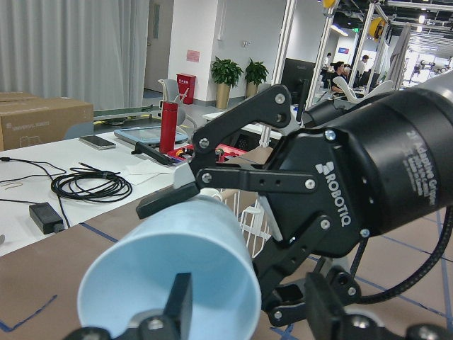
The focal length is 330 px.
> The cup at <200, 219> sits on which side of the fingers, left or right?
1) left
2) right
1
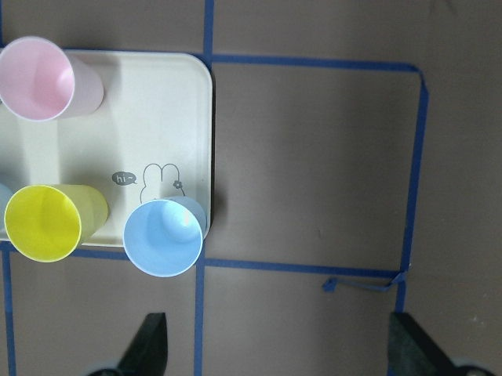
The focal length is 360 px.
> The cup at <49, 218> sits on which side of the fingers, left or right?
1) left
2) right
1
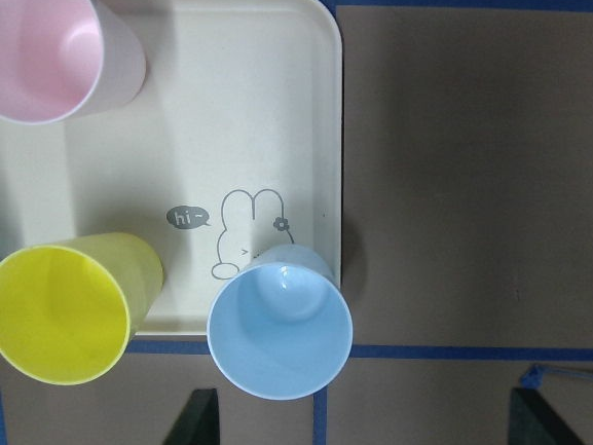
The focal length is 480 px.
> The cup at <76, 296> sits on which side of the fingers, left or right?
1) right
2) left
2
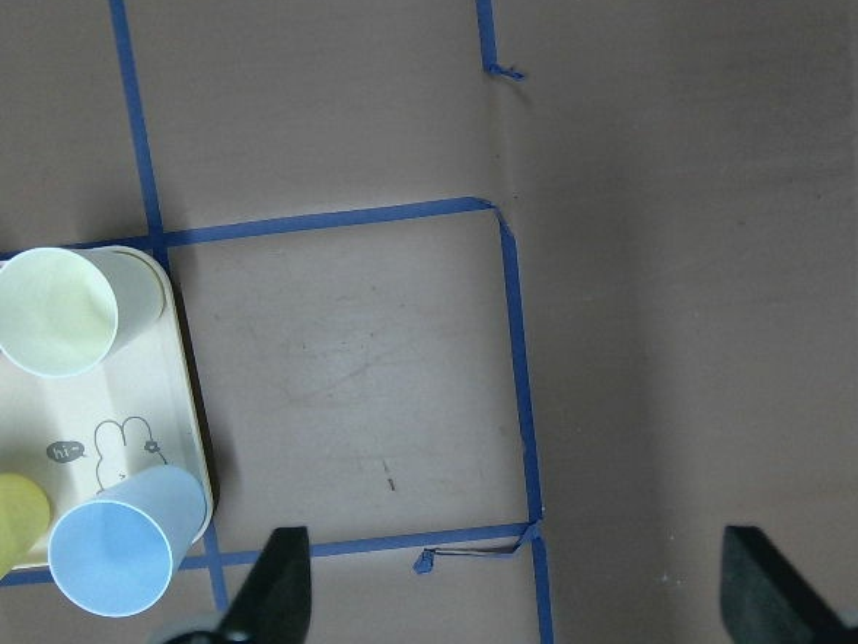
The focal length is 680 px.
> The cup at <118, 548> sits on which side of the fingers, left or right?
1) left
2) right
1
